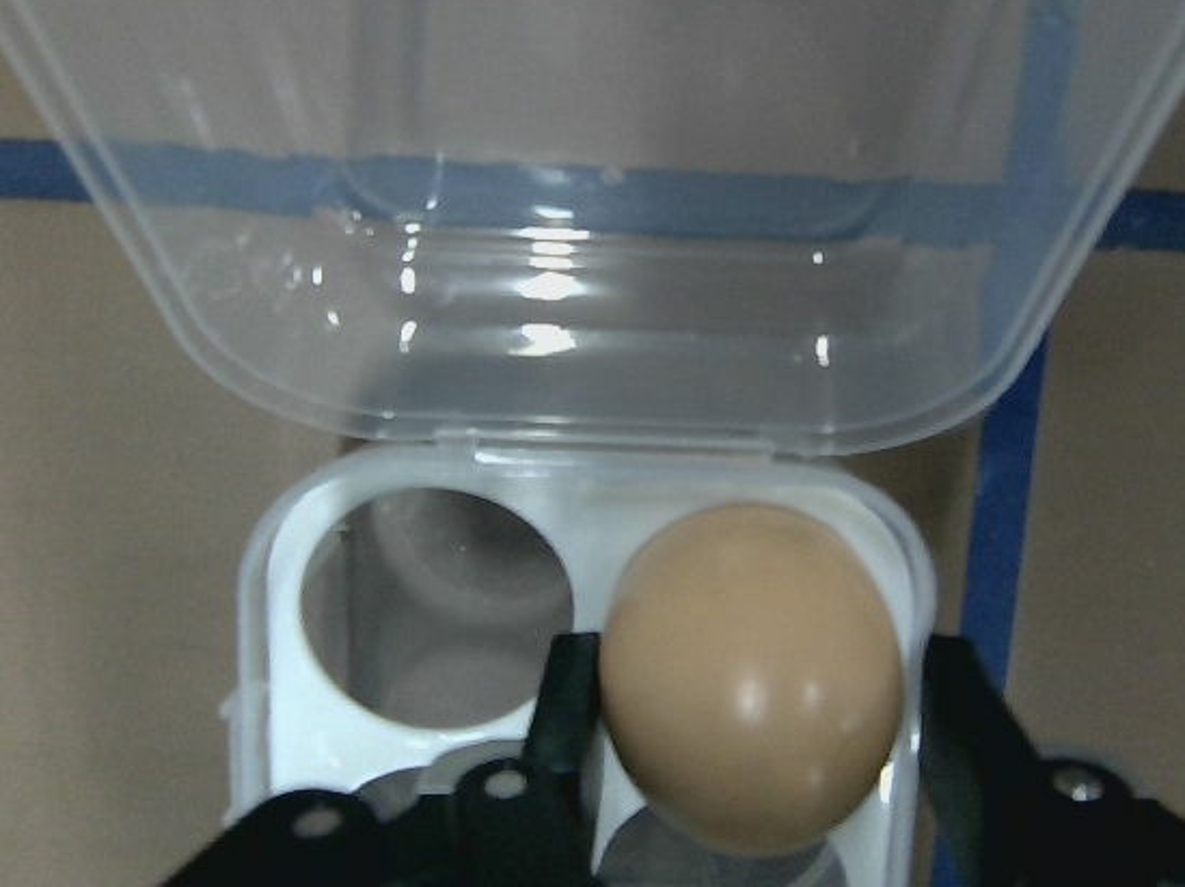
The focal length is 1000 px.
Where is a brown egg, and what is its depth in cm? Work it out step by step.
Pixel: (750, 676)
Opposite edges: (603, 696), (901, 662)
Span in pixels = √((901 − 603)² + (696 − 662)²) = 300 px
Actual span ≈ 4.2 cm
Depth = focal length × actual span / span in pixels = 1000 × 4.2 / 300 = 14.0 cm
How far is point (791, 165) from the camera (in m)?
0.191
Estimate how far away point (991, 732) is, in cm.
12.0
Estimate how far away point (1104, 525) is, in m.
0.204
